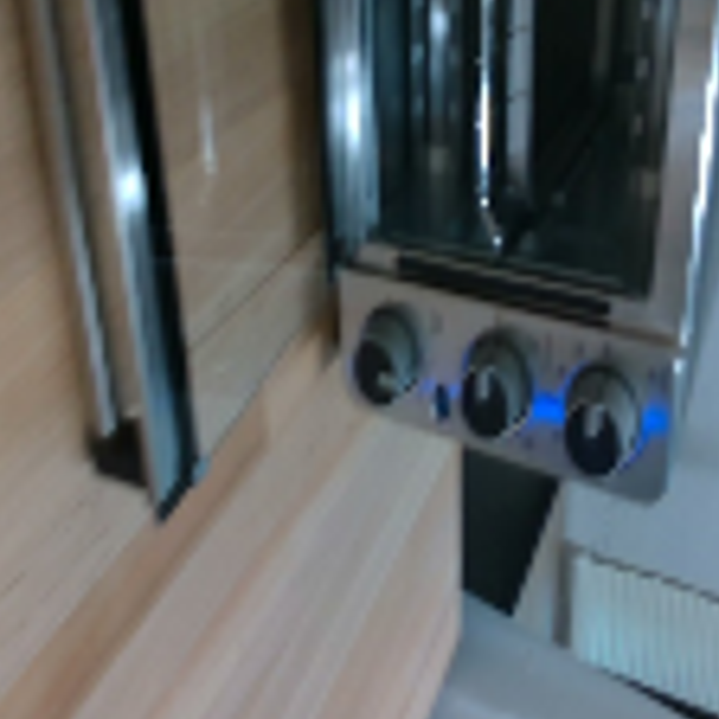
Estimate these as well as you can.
<question>Could you estimate how far the spot at [375, 292] is from the camera? In mm, please. A rough figure will do. Leave out the unit.</question>
<answer>460</answer>
<question>Camera-to-spot at [375, 407] range? In mm, please. A rough figure will do. Leave out the unit.</question>
<answer>464</answer>
<question>Need depth of the spot at [48, 105] from the camera. In mm, please. A rough figure will do. Leave out the unit.</question>
<answer>283</answer>
<question>What's the length of the vector from the spot at [375, 292] to the spot at [112, 86]? In mm, please. A rough figure will do. Leave out the unit.</question>
<answer>210</answer>
